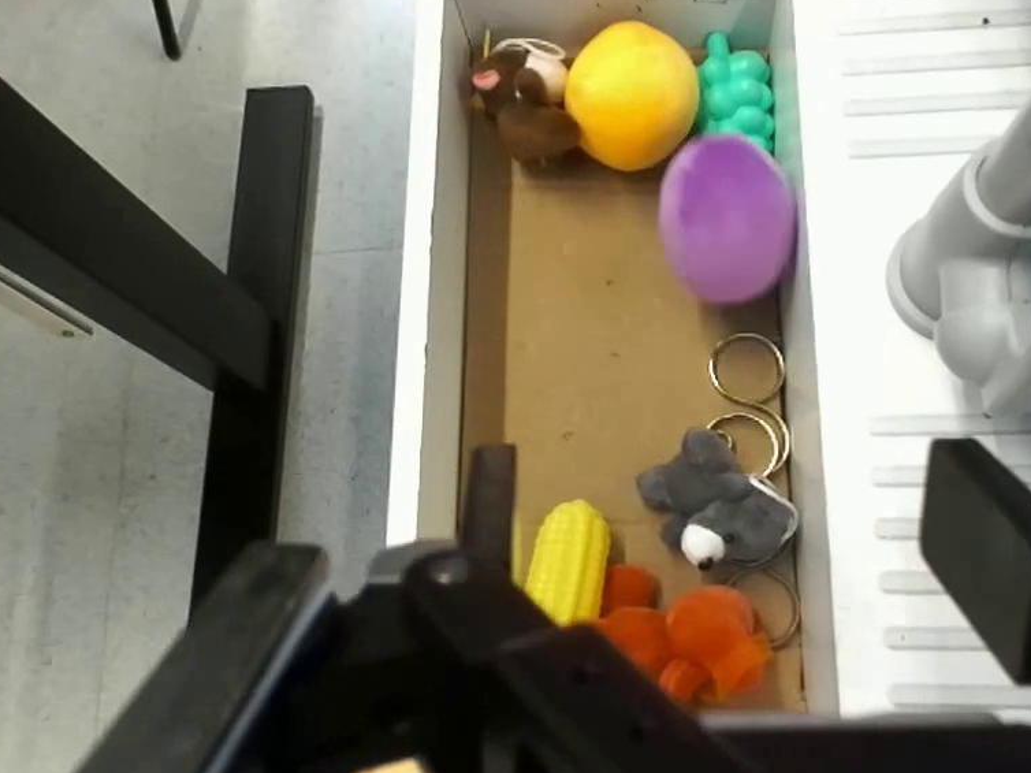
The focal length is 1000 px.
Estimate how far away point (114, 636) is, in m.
1.022
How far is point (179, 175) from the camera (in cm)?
118.5
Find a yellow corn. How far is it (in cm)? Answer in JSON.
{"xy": [568, 565], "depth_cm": 41.9}
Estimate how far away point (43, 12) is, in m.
1.276
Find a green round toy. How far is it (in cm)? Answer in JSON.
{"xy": [732, 73], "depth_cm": 46.5}
